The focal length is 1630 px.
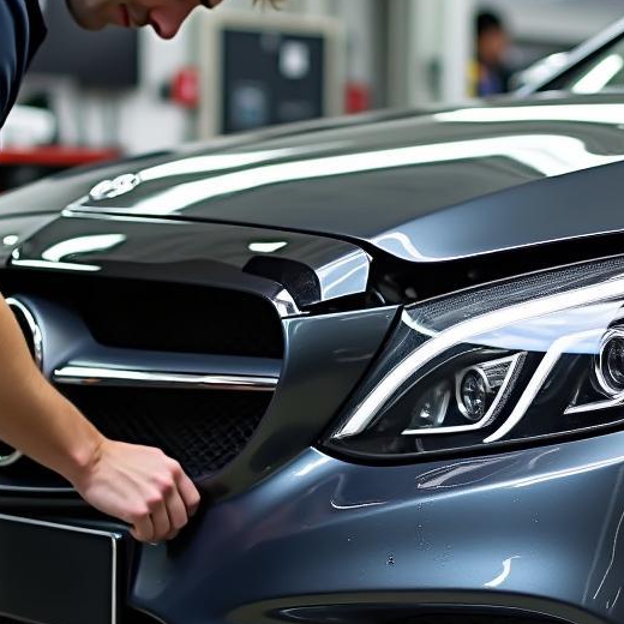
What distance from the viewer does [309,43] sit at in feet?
29.7

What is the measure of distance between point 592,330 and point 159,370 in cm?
44

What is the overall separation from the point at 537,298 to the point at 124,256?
1.48ft

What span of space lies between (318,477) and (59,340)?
0.38 metres

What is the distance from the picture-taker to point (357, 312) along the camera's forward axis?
4.79ft

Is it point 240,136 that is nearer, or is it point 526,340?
point 526,340

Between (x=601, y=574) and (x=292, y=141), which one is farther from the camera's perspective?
(x=292, y=141)

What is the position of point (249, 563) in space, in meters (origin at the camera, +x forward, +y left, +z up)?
(1.43, 0.06, -0.22)

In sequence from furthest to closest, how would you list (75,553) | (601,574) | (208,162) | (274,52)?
(274,52) → (208,162) → (75,553) → (601,574)

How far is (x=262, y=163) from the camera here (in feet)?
6.09

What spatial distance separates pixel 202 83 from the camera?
872cm

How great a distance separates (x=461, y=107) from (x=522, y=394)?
903mm

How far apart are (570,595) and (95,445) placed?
1.46ft

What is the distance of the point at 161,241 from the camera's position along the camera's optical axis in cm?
165

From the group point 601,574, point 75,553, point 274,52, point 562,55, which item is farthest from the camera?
point 274,52

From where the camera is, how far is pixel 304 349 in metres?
1.46

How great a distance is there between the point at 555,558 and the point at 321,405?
26cm

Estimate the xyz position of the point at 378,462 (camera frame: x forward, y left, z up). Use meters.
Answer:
(1.41, -0.06, -0.13)

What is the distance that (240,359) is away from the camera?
1.54 meters

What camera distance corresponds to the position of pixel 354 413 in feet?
4.70

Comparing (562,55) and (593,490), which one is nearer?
(593,490)

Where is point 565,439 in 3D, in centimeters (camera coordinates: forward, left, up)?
(135, -21, -11)

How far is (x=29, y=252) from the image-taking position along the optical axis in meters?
1.76
